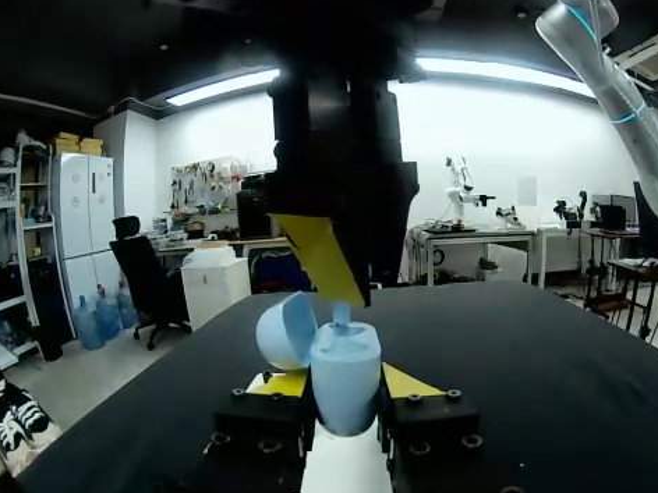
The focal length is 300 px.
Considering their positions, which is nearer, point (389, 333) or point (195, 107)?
point (389, 333)

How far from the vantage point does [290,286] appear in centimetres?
289.1

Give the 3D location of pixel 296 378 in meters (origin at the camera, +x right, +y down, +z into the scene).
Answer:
(-0.012, 0.047, 0.098)

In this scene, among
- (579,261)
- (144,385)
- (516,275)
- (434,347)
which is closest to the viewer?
(144,385)

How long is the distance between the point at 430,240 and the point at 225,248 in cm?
157.1

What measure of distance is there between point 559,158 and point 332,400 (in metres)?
3.910

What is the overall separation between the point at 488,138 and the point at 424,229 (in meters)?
1.516

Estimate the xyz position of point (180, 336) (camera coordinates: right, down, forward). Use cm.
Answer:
(-133.8, 78.4, 230.5)

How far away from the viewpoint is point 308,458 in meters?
0.174

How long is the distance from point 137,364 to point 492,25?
4.495m

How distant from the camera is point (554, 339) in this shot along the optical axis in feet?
0.998

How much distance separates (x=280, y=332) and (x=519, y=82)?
4012 mm

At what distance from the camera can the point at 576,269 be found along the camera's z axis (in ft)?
9.190

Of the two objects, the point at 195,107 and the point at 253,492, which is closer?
the point at 253,492

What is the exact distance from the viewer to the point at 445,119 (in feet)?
9.319

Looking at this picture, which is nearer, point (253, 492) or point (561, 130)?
point (253, 492)

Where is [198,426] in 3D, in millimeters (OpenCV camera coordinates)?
(-125, 165, 217)

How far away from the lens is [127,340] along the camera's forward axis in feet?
7.086

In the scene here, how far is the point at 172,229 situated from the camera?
3.276 m

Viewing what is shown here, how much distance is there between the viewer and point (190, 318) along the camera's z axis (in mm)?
2197

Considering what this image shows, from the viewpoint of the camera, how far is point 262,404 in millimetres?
79

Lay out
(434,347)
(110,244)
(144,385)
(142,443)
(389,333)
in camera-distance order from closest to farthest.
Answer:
1. (142,443)
2. (144,385)
3. (434,347)
4. (389,333)
5. (110,244)

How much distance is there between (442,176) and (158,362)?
3.068 meters
